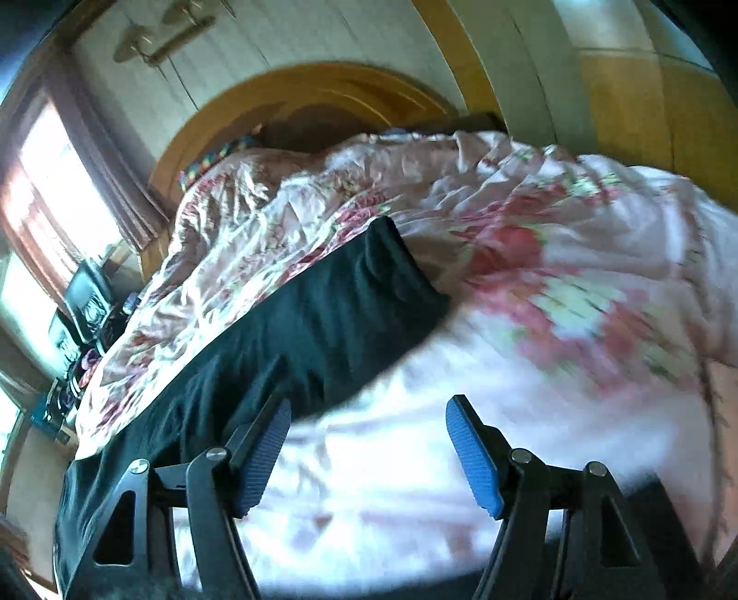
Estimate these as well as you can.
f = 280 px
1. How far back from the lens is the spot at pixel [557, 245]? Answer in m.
0.178 m
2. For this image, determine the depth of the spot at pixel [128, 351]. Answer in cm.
50.2 cm
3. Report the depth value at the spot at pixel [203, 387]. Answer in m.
0.272 m
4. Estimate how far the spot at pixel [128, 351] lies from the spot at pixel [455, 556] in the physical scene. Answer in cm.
73.8 cm
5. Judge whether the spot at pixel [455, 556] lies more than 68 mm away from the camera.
Yes
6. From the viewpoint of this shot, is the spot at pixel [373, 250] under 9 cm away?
No
